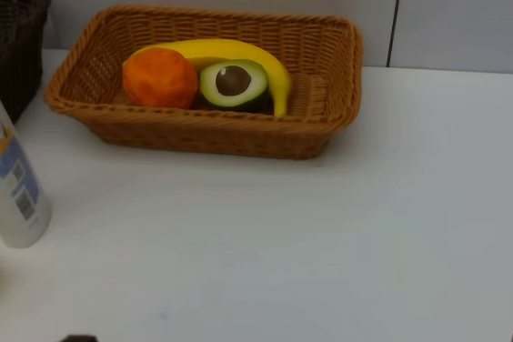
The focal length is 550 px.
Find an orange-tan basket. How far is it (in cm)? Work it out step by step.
Pixel: (219, 140)
Edges: (55, 73), (361, 90)
Apparent size = √((361 − 55)² + (90 − 73)²) = 306 px
Physical size ≈ 30.1 cm
Depth = focal length × physical size ÷ apparent size = 550 × 30.1 ÷ 306 = 54.1 cm
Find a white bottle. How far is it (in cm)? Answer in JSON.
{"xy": [18, 191], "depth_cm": 45.0}
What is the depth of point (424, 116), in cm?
61.4
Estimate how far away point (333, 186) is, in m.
0.54
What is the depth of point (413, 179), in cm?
54.5
